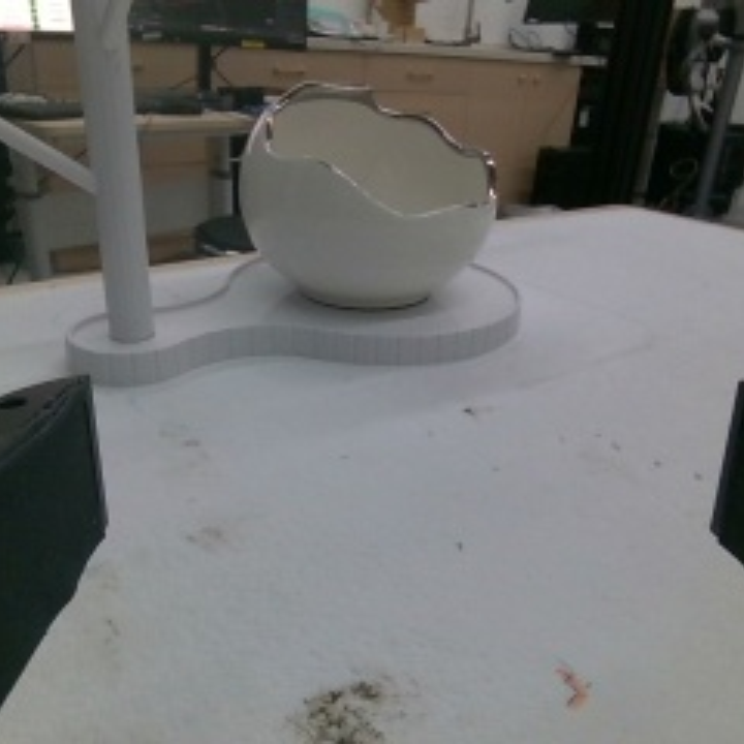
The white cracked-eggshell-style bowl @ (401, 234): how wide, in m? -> Approximately 0.126 m.
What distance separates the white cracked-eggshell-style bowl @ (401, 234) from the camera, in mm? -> Its depth is about 310 mm.
